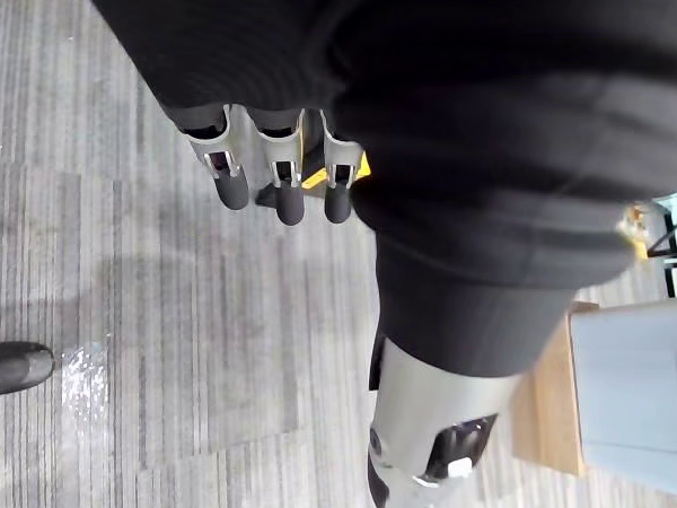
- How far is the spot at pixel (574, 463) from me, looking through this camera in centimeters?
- around 98.1 cm
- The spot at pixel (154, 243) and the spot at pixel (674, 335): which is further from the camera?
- the spot at pixel (674, 335)
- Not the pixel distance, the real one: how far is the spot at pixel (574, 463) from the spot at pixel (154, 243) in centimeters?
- around 127.1 cm
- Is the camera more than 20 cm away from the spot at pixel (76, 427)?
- yes
